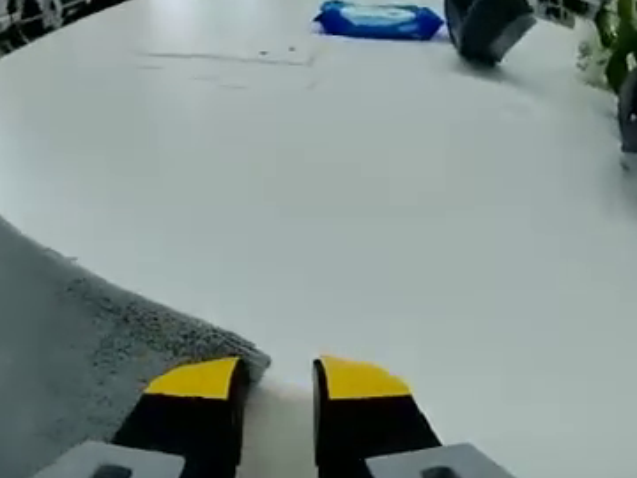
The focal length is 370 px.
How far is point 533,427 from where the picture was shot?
123 mm

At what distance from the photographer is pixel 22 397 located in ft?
0.39

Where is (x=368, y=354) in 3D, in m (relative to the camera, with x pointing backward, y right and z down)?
(-0.151, 0.022, 0.049)

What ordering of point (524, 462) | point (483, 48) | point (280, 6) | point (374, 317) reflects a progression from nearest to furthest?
point (524, 462), point (374, 317), point (483, 48), point (280, 6)

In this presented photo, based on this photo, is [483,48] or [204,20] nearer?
[483,48]

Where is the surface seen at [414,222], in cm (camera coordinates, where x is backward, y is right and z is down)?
(-20.5, 5.4, -0.9)

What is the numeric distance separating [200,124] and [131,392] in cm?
21.8

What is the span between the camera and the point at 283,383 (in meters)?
0.14

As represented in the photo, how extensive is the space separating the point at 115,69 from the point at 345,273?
406mm

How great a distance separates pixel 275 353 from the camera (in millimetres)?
152

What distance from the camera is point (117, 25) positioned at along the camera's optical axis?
0.59 m

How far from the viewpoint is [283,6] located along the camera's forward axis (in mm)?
595

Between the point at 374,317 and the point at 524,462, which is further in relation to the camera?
the point at 374,317

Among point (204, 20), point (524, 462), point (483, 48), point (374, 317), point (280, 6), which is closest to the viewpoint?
point (524, 462)

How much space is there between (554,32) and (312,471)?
0.86 meters

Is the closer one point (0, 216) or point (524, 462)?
point (524, 462)

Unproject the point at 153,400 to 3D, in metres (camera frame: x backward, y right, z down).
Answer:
(-0.078, -0.038, 0.040)

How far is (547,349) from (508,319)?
26 millimetres

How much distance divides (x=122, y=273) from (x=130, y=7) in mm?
911

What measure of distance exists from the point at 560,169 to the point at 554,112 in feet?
0.38

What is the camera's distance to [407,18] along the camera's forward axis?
44.9 centimetres

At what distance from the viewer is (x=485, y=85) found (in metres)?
0.34

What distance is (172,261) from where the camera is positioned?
0.18 m
